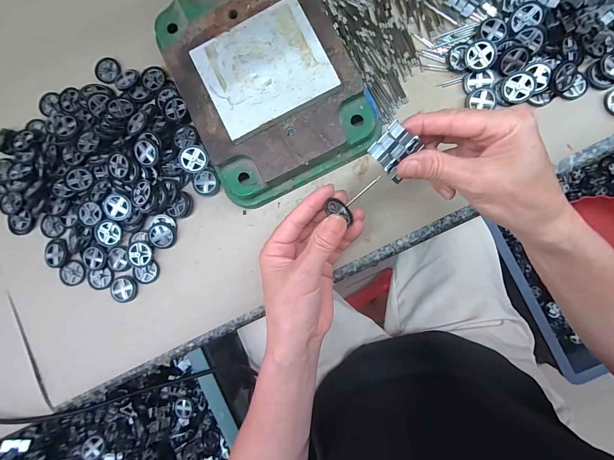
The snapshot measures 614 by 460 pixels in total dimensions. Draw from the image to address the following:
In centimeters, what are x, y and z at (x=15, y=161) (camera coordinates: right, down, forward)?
(-31.6, -7.4, 33.9)

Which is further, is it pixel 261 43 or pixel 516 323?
pixel 516 323

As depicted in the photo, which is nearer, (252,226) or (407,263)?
(252,226)

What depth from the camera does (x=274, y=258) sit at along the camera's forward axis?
259mm

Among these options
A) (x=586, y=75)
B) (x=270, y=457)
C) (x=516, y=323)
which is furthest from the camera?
(x=516, y=323)

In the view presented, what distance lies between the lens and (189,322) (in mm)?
324

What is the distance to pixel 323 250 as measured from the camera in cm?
24.0

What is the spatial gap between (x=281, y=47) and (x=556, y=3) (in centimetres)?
25.3

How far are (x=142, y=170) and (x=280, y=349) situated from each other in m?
0.22

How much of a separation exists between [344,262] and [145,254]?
0.20 m

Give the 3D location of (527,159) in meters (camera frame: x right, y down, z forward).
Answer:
(0.138, -0.044, 0.196)

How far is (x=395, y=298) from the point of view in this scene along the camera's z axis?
0.54 metres

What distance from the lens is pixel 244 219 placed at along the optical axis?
323 millimetres

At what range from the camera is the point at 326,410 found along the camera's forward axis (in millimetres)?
379

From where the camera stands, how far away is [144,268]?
325 mm

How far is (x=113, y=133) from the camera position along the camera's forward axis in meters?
0.32

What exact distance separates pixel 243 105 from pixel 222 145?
4.0 centimetres

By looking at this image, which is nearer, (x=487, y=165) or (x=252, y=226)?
(x=487, y=165)

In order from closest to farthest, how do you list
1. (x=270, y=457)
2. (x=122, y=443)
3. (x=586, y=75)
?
(x=270, y=457) → (x=586, y=75) → (x=122, y=443)

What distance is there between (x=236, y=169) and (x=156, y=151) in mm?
84

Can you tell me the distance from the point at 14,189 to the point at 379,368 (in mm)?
475

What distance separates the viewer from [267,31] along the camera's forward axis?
0.902ft

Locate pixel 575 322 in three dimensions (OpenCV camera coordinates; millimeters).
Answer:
(240, 83, 279)
